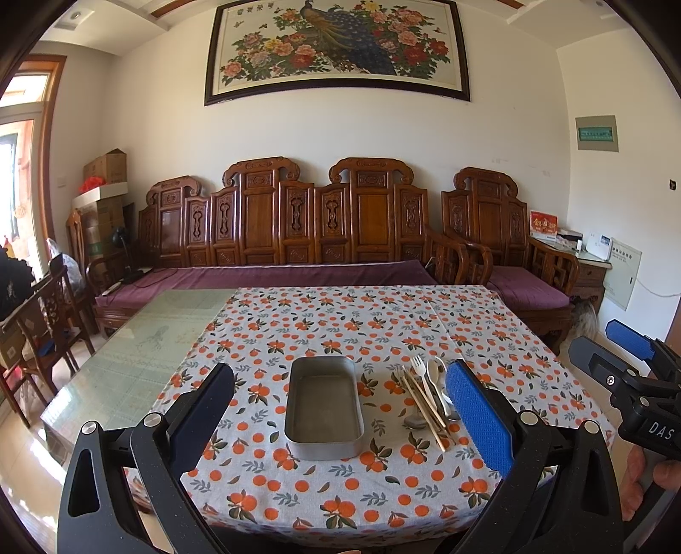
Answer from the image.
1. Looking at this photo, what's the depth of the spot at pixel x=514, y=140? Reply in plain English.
That's 134.2cm.
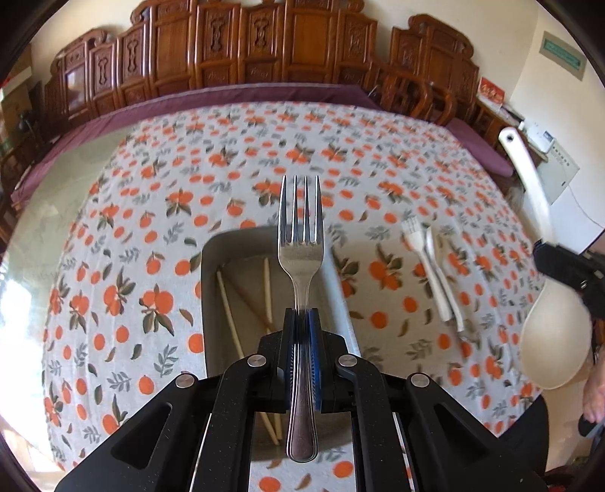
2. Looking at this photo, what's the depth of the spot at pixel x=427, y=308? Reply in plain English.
That's 25.5cm.
